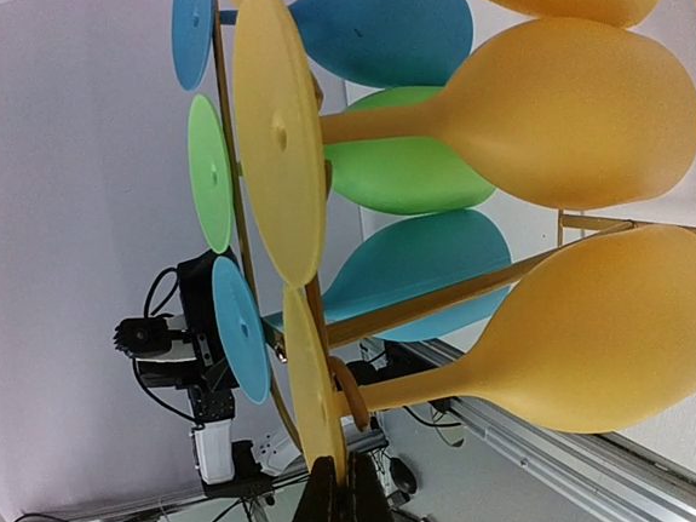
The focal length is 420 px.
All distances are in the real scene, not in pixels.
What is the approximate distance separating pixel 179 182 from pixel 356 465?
704 mm

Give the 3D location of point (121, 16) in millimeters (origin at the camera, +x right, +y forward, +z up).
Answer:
(-411, 589, 444)

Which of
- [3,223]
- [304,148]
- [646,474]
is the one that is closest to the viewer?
[304,148]

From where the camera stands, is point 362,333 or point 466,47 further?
point 466,47

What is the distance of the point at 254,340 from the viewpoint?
0.191 metres

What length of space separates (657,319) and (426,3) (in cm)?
20.6

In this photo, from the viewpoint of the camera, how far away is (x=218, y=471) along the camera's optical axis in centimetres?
57.8

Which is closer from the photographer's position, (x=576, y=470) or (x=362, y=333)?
(x=362, y=333)

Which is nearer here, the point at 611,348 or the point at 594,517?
the point at 611,348

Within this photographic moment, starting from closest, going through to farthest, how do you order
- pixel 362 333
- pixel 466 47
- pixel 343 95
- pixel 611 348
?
pixel 611 348, pixel 362 333, pixel 466 47, pixel 343 95

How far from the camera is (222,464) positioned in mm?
575

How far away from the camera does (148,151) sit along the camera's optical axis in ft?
2.166

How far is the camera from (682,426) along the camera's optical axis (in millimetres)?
286

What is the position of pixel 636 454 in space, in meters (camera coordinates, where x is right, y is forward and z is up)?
(0.310, 0.340, -0.208)

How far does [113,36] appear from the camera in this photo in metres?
0.591

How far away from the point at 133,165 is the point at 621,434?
0.816 metres

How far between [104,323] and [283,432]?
1.251 ft

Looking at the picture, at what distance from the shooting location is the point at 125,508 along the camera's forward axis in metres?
0.707

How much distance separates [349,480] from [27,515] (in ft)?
3.441

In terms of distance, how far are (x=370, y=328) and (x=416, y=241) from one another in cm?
8.4

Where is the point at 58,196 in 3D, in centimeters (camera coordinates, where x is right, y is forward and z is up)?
(-50.7, 60.4, 11.3)

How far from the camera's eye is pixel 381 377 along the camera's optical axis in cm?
69.1

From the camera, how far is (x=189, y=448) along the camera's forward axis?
0.772 m
